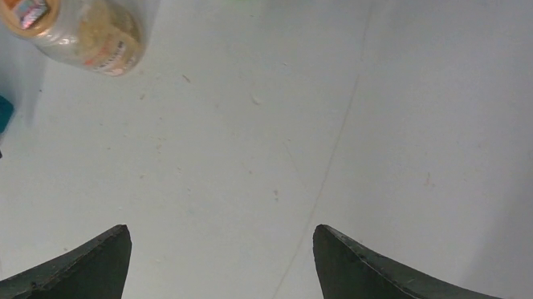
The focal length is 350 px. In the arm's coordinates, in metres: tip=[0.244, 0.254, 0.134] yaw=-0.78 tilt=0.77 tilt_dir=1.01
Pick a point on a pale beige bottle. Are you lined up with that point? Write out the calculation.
Pale beige bottle: at (83, 30)
Spot straight below the gripper: (254, 194)
Error right in the image ~ -0.086 m
Error up in the image ~ 0.102 m
Image right, in the arm's axes = (cos(yaw), sin(yaw)) = (cos(-0.78), sin(-0.78)) = (0.711, -0.703)
Image up, in the arm's axes = (-sin(yaw), cos(yaw)) = (0.703, 0.711)
Move = error right * image right + error up * image up = -0.086 * (0.711, -0.703) + 0.102 * (0.703, 0.711) = (0.011, 0.133) m
New position = tip + move = (0.244, 0.254) + (0.011, 0.133) = (0.255, 0.387) m
Distance to move = sqrt(0.011**2 + 0.133**2) = 0.133 m
Lined up (within 0.02 m)? 0.133 >= 0.02, so no
